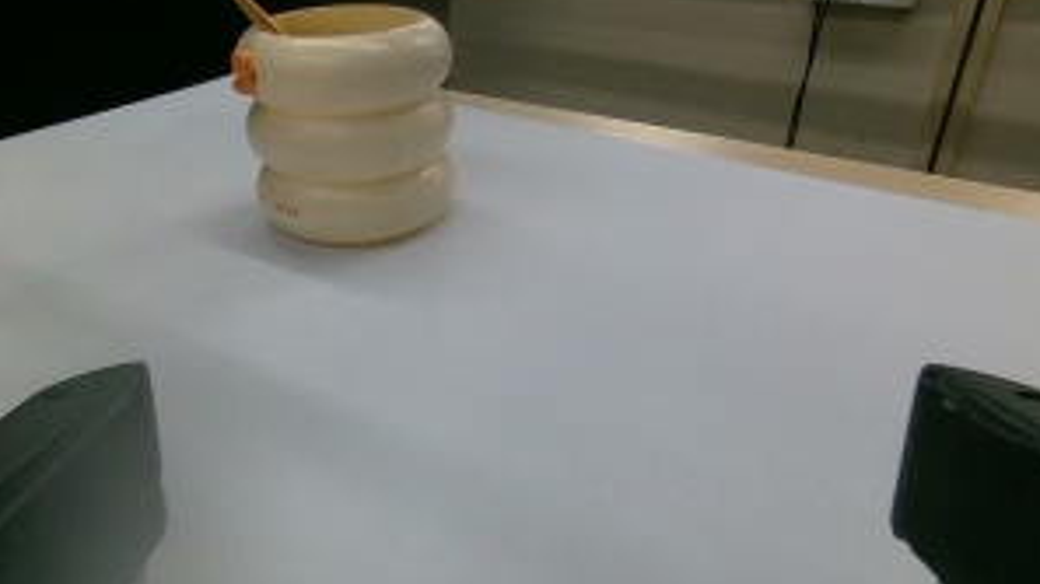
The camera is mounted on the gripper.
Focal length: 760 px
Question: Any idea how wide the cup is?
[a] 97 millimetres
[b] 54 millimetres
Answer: a

